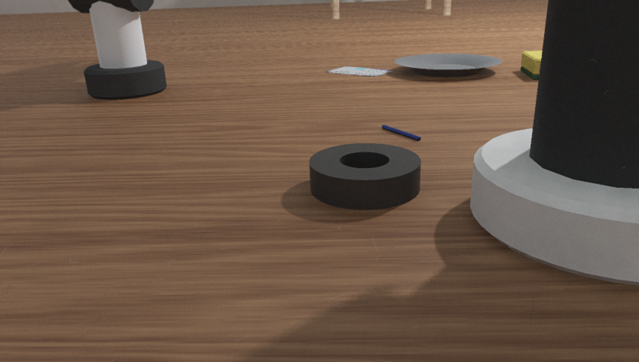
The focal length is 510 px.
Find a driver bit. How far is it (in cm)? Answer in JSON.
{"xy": [402, 133], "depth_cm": 43.9}
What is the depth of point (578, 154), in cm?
23.8
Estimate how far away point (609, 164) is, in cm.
23.1
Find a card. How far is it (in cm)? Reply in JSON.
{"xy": [359, 72], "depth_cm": 74.2}
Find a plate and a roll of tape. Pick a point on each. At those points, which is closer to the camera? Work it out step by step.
Plate: at (447, 63), depth ≈ 76.2 cm
Roll of tape: at (365, 182), depth ≈ 29.6 cm
Depths: 29.6 < 76.2
Answer: roll of tape
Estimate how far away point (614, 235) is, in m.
0.21
